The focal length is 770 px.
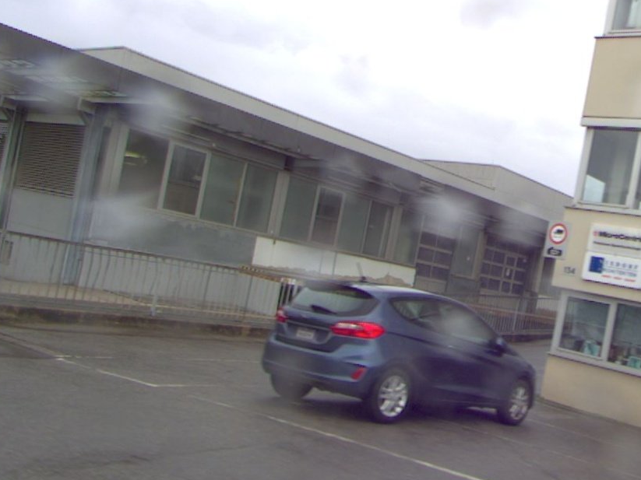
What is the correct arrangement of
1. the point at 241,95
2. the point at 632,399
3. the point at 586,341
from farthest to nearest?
the point at 241,95 > the point at 586,341 > the point at 632,399

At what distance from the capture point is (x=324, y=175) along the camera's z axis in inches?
1031

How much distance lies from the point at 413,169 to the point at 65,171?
11.8 metres

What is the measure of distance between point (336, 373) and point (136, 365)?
3682 millimetres

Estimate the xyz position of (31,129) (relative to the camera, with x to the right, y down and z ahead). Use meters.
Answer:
(-8.15, -3.05, 25.04)

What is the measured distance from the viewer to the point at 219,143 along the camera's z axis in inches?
926

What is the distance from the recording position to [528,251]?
35430 millimetres

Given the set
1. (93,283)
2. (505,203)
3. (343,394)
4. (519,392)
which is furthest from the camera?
(505,203)

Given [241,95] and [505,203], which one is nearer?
[241,95]

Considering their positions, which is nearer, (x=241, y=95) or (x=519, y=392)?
(x=519, y=392)

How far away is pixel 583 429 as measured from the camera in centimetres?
1093

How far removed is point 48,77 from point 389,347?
45.2 feet

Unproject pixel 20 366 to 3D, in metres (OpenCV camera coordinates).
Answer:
(-3.19, 1.36, 9.28)

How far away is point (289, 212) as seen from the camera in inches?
1010

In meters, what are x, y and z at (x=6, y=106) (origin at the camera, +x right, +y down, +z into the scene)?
(-8.72, -3.63, 24.87)

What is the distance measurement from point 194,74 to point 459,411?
1486 centimetres

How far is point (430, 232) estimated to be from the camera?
30.3m

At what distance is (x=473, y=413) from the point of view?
33.9ft

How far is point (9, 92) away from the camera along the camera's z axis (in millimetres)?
24794

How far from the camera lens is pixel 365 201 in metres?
27.8

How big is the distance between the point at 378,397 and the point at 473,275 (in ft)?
82.2

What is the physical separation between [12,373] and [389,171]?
16295 millimetres

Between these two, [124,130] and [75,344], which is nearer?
[75,344]
